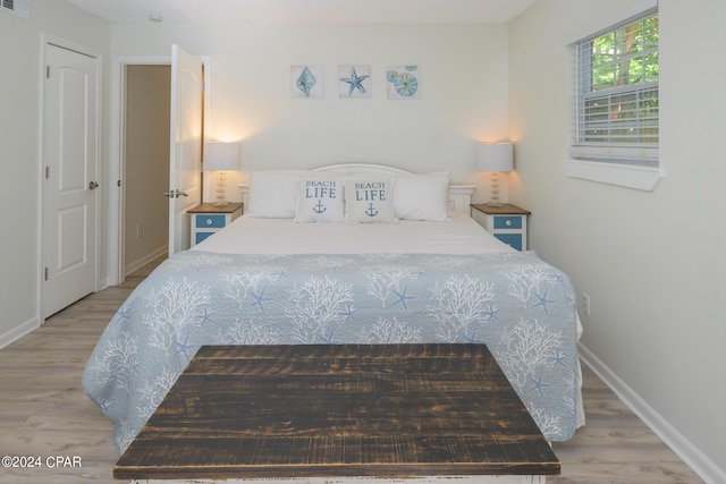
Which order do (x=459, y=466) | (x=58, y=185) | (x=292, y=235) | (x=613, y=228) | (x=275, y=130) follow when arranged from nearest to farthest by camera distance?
(x=459, y=466)
(x=613, y=228)
(x=292, y=235)
(x=58, y=185)
(x=275, y=130)

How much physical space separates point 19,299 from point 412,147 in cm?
319

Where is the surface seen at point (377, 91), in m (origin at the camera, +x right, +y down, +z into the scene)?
(0.12, -1.31, 4.87)

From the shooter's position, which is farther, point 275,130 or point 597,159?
point 275,130

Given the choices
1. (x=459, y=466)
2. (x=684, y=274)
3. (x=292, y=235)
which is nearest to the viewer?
(x=459, y=466)

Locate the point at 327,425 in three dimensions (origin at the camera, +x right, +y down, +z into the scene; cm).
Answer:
(-8, 40, 122)

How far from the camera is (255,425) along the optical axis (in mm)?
1222

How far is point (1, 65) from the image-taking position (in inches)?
135

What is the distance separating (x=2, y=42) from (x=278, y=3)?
1.82m

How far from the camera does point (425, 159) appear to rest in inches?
194

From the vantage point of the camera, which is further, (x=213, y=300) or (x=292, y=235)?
(x=292, y=235)

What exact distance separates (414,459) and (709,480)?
1.62 meters

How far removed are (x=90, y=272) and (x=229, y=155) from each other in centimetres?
153

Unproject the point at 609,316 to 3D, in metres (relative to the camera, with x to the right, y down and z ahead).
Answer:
(1.33, 0.40, 3.03)

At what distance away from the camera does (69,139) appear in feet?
14.0

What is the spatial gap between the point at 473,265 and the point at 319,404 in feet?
4.40

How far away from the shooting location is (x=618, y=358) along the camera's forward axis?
115 inches

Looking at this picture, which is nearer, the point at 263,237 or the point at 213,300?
the point at 213,300

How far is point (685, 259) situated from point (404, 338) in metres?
1.19

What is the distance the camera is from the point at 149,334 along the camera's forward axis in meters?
2.28

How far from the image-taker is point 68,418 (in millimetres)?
2570

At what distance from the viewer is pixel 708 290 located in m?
2.14

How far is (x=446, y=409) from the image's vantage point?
1.30 meters
